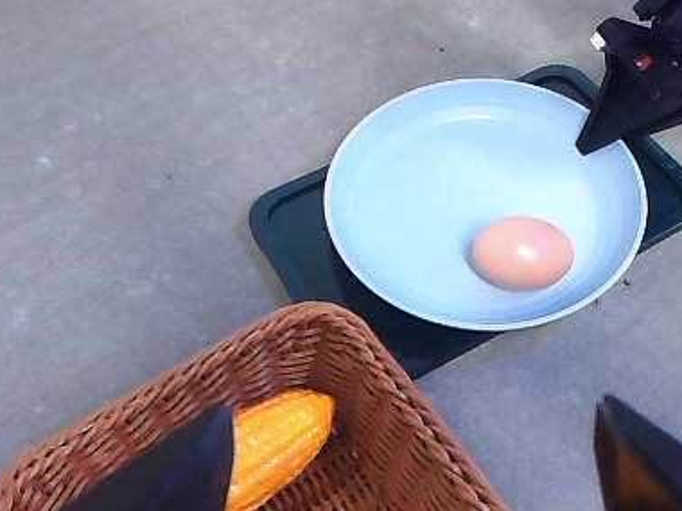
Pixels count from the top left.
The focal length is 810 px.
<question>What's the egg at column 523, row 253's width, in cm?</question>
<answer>~6 centimeters</answer>
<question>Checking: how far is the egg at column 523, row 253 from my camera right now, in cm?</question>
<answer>~49 centimeters</answer>
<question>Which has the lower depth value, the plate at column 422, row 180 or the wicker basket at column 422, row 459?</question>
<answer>the wicker basket</answer>
